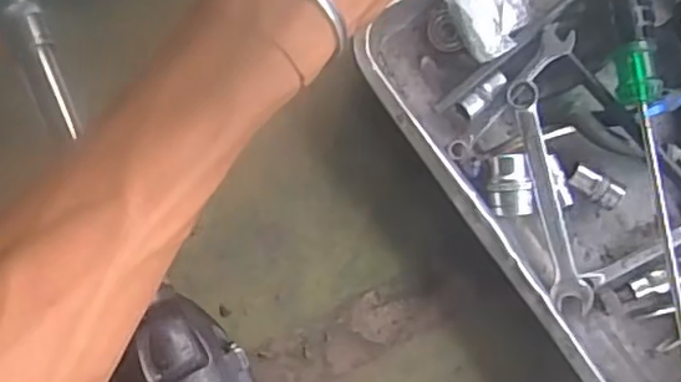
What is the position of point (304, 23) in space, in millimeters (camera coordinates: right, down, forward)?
(-14, -62, 271)

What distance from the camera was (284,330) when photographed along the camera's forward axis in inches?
21.33

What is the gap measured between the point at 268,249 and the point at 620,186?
0.26 metres

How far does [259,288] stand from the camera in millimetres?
543

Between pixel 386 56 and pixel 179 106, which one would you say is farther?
pixel 386 56

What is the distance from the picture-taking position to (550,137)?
21.90 inches

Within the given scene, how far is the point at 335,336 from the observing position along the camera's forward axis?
544 mm

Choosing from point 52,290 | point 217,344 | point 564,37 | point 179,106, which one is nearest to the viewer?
point 52,290

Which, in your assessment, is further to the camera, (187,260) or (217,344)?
(187,260)

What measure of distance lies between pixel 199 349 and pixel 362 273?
0.884 ft

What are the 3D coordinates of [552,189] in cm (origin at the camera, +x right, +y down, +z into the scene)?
(15.0, -0.1, 53.9)

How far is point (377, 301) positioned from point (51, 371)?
0.34 meters

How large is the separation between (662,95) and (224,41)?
1.254 ft

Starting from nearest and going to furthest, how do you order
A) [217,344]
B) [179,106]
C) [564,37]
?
[179,106], [217,344], [564,37]

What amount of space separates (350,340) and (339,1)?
12.40 inches

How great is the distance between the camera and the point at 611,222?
21.91 inches

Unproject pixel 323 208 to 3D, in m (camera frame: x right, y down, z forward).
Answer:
(-0.014, 0.013, 0.549)

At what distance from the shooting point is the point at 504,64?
0.54 metres

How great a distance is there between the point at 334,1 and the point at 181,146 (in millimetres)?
84

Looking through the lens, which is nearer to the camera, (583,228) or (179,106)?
(179,106)

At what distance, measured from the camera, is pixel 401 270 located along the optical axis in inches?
21.65

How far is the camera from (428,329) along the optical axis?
0.55 meters

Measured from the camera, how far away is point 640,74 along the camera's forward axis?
20.53 inches
